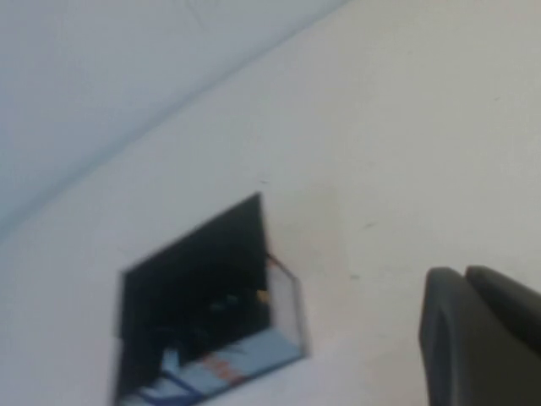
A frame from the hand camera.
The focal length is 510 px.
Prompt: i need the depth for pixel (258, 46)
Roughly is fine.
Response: 73 centimeters

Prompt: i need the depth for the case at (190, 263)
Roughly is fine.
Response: 43 centimeters

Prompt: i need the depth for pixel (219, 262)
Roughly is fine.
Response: 40 centimeters

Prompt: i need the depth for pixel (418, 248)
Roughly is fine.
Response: 34 centimeters

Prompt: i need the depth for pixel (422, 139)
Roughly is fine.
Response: 41 centimeters

